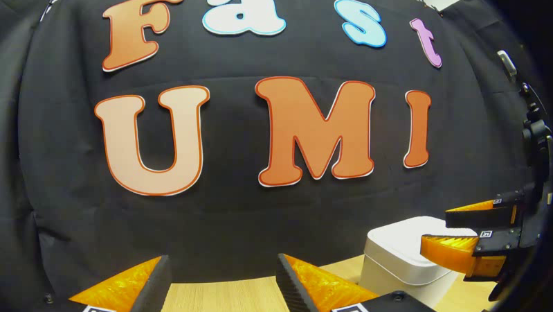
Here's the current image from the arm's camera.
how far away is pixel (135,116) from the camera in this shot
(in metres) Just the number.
0.437
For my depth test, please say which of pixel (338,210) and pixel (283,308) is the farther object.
pixel (338,210)
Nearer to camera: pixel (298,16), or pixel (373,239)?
pixel (373,239)
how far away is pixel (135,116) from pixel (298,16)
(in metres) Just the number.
0.560
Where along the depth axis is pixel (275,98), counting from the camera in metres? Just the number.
0.534
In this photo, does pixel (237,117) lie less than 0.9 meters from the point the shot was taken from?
Yes.
